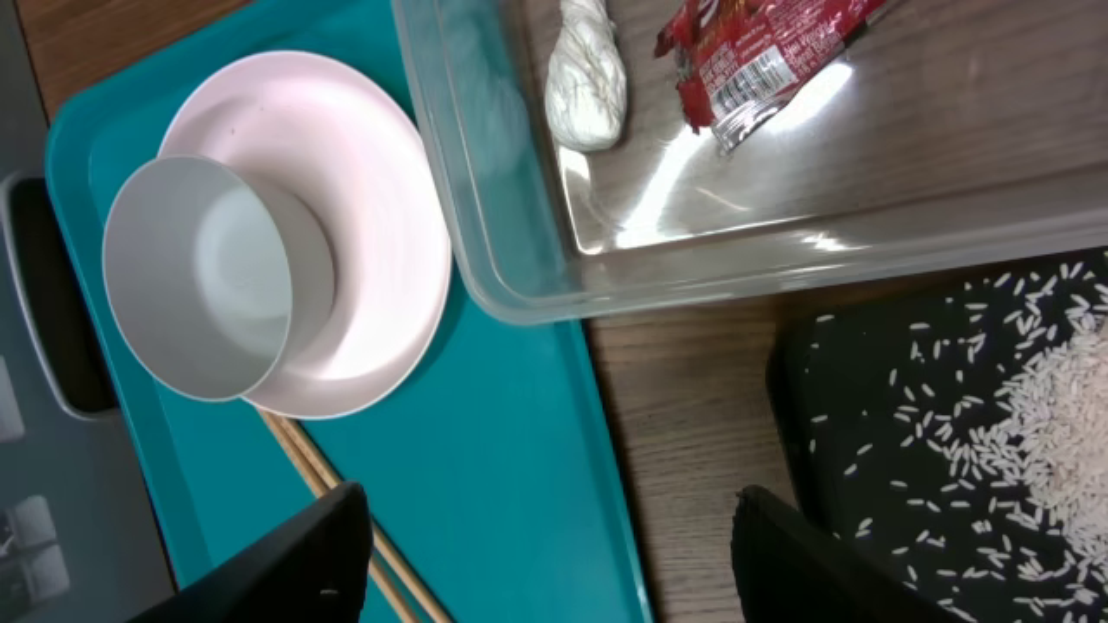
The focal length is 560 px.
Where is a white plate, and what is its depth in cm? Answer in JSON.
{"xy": [289, 118], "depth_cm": 29.6}
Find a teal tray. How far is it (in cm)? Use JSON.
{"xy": [478, 457], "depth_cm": 29.8}
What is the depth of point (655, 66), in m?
0.243
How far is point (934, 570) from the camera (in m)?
0.241
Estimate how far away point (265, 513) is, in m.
0.348
